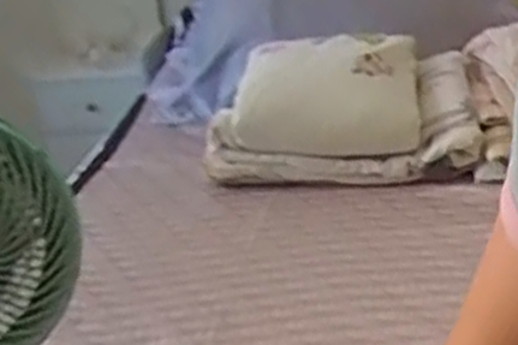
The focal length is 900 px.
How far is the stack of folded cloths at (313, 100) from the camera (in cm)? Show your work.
Edges: (210, 120), (422, 120)
Physical span ≈ 33.1 cm
Apparent span = 422 - 210 = 212 px
Distance from the camera = focal length · physical span / apparent span = 900 · 33.1 / 212 = 140.5 cm
